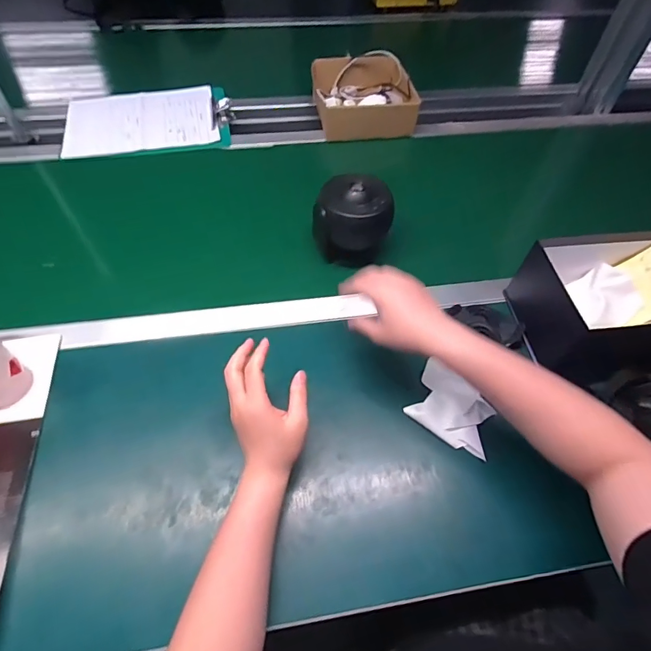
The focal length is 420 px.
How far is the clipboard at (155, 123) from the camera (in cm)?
88.2
